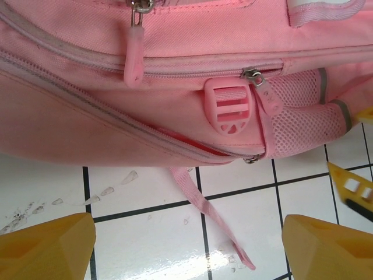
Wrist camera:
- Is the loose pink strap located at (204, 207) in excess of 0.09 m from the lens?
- Yes
